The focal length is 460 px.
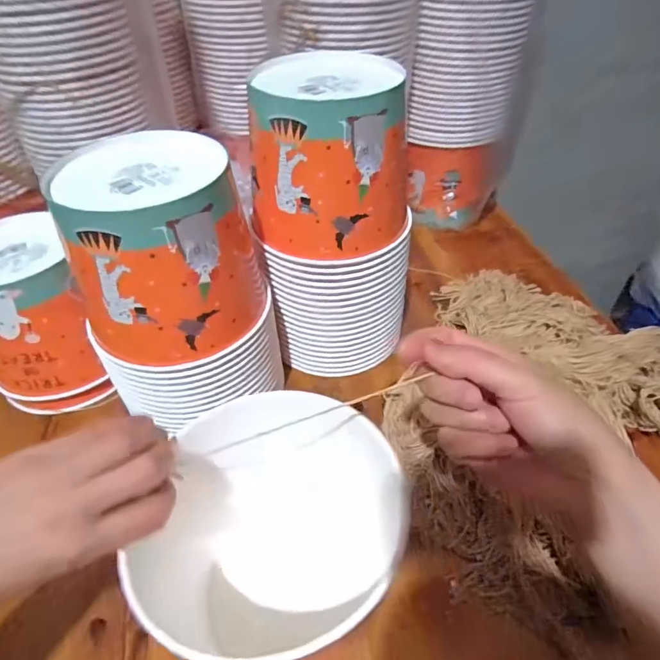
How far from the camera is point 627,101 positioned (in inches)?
47.51

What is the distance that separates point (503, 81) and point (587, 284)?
1139 mm

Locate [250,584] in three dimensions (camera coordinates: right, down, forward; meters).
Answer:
(-0.061, 0.196, 0.352)

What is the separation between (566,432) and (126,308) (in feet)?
0.975

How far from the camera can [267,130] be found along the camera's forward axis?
14.35 inches

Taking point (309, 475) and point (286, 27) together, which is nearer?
point (309, 475)

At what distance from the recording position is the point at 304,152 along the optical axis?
357 mm

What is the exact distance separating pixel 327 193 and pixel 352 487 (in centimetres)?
24.0

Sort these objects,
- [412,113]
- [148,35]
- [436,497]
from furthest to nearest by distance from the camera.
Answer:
[412,113] > [148,35] > [436,497]

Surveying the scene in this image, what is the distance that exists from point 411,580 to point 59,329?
1.271ft

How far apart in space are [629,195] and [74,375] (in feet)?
4.798

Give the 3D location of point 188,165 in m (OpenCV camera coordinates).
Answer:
(-0.111, -0.129, 0.358)

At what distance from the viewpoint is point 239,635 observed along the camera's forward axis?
33.7cm

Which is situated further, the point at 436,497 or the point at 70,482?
the point at 436,497

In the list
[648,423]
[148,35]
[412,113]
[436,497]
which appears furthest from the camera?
[412,113]

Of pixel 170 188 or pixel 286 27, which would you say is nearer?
pixel 170 188

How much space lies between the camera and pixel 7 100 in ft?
1.630

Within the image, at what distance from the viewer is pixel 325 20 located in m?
0.520

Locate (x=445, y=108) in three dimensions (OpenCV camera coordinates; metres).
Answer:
(0.160, -0.308, 0.636)

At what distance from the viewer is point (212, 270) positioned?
1.124 feet

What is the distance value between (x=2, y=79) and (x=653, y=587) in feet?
2.224

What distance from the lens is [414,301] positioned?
600 millimetres

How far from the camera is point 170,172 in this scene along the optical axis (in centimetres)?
35.1
